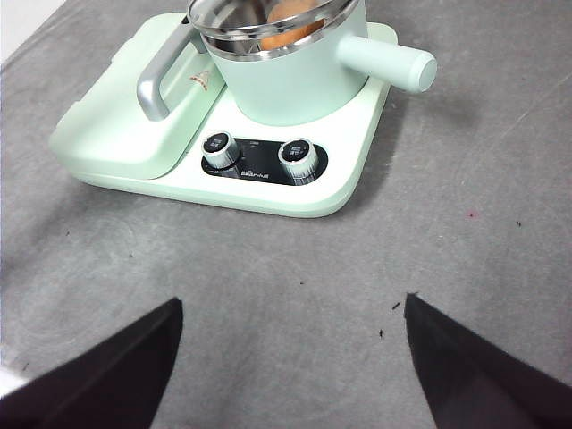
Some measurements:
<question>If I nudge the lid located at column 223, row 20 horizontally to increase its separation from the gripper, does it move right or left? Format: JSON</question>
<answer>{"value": "left"}</answer>
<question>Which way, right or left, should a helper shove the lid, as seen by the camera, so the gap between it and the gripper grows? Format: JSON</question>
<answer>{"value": "left"}</answer>
